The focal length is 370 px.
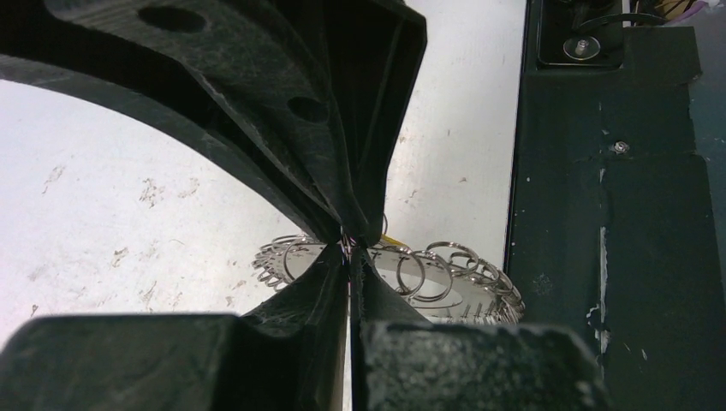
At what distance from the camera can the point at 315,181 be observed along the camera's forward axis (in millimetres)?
105

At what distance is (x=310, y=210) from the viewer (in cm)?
12.7

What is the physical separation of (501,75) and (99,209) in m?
0.433

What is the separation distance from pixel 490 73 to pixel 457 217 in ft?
0.503

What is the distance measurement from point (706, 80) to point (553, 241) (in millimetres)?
194

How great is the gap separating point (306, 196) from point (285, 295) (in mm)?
41

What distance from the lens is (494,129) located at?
32.9 cm

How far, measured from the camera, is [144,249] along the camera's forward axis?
1.170 feet

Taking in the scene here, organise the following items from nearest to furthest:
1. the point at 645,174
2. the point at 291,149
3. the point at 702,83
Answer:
the point at 291,149 < the point at 645,174 < the point at 702,83

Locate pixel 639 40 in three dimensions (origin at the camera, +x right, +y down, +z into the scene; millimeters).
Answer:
(252, -153, 331)

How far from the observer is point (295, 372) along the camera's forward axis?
0.053 m

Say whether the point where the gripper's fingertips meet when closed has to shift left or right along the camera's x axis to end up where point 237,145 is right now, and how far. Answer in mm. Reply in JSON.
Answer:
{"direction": "left", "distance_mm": 26}

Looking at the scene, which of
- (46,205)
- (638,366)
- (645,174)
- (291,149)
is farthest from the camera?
(46,205)

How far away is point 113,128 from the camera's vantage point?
0.439 metres

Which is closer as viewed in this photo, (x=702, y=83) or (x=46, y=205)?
(x=702, y=83)

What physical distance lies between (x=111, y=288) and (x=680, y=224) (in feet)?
1.564

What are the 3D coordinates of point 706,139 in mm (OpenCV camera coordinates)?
(268, -54, 284)

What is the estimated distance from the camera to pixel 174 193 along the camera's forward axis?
37.7 centimetres

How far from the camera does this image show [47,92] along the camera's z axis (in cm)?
49.9

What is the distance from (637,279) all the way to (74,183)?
0.547m

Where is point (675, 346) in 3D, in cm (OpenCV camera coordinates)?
(20.2, 8.7, 23.4)

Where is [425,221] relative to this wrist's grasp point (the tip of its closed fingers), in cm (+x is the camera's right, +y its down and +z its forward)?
(5.9, -0.8, 15.8)

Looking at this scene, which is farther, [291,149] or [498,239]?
[498,239]

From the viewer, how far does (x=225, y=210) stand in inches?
13.96

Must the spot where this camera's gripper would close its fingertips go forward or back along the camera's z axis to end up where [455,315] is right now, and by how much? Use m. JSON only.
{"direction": "forward", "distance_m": 0.040}

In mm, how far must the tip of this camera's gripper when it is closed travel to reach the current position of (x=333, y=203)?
42

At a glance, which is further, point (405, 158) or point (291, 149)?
point (405, 158)
